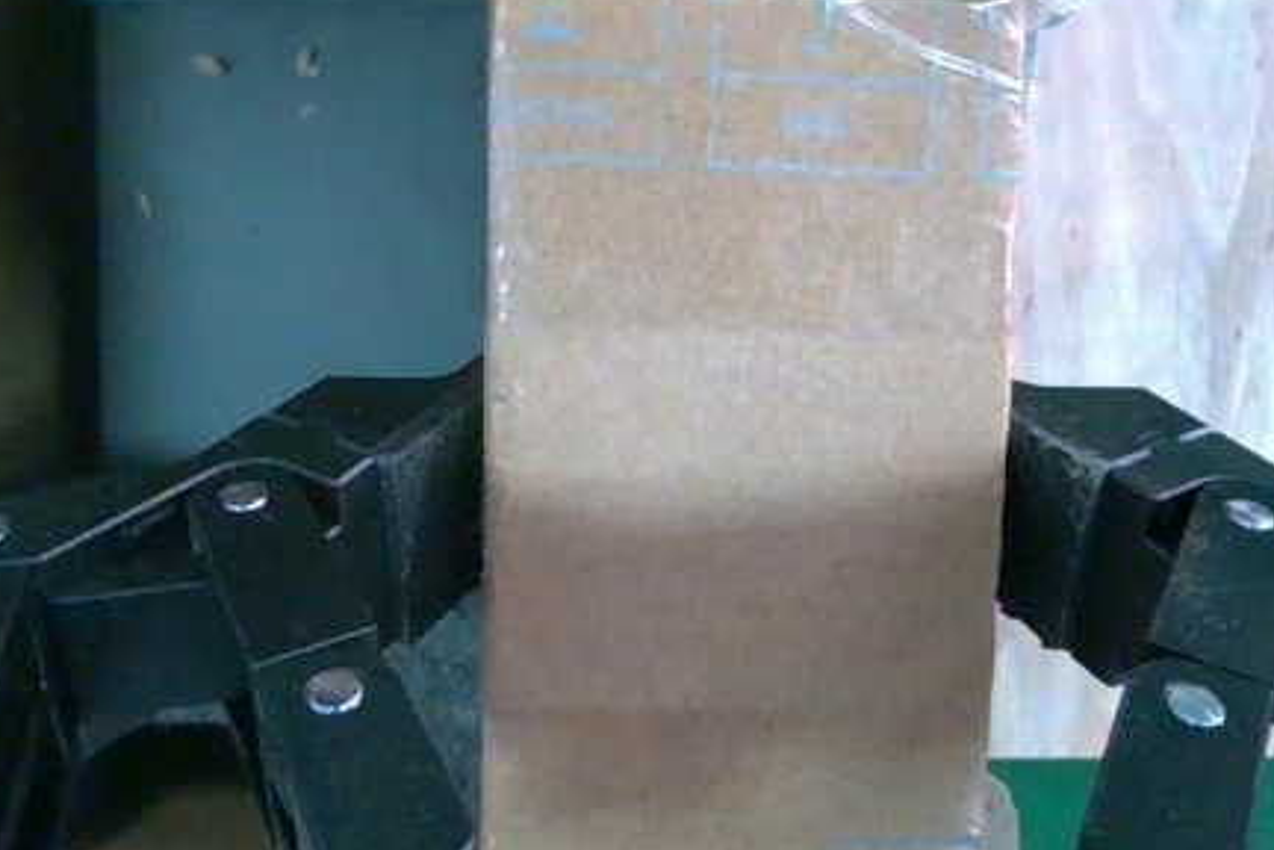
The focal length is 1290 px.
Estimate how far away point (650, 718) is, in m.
0.13
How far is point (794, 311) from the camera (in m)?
0.13
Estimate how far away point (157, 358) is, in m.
0.46
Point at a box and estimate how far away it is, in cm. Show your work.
Pixel: (788, 101)
Edges: (492, 216), (1010, 228)
Apparent size = sqrt((1010 - 492)^2 + (228 - 216)^2) = 518 px
Physical size ≈ 5.1 cm
Distance from the camera = focal length * physical size / apparent size = 1290 * 5.1 / 518 = 12.7 cm
